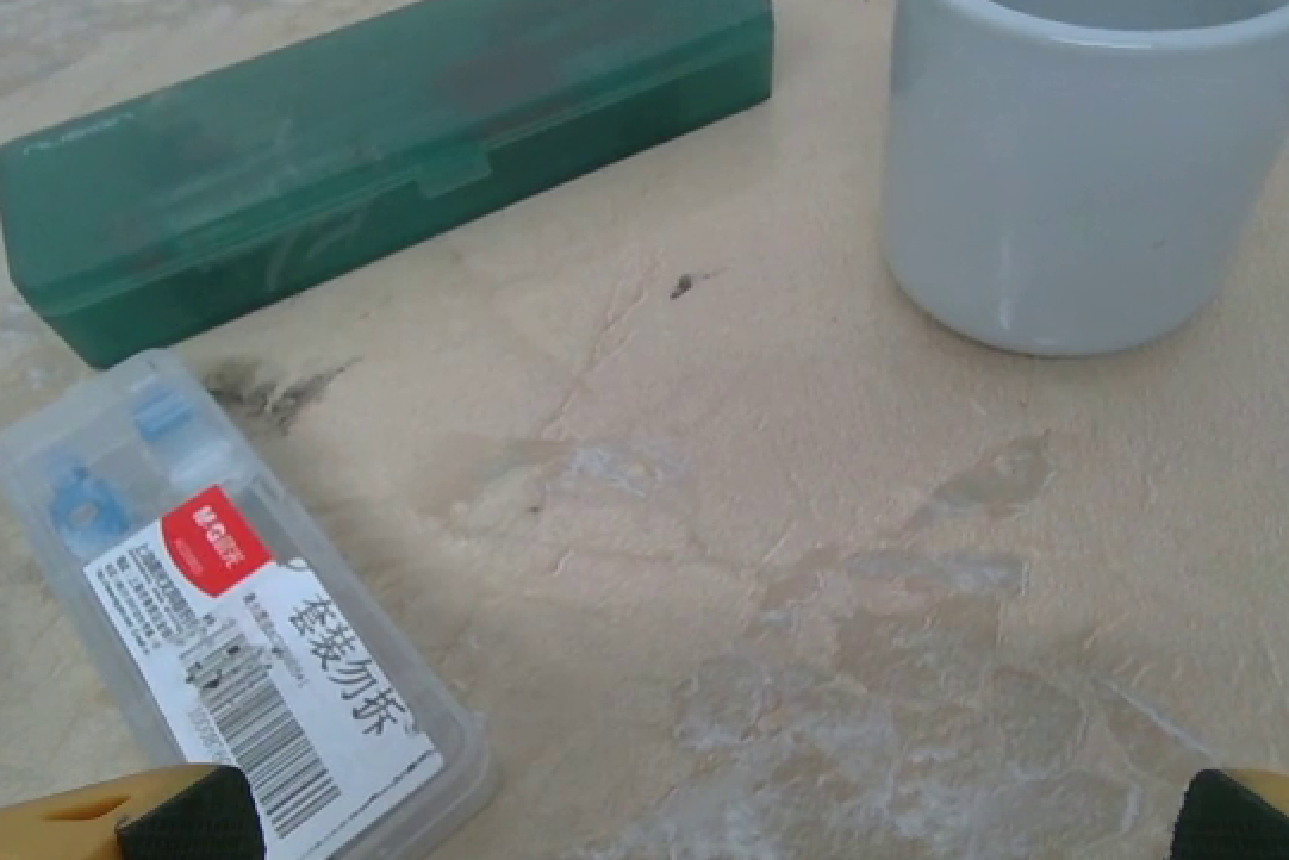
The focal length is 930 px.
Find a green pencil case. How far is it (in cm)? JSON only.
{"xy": [380, 134], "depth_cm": 23.1}
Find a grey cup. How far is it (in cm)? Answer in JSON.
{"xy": [1118, 110], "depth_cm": 15.5}
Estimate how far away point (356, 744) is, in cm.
14.9
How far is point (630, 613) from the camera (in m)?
0.17
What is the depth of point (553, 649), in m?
0.17
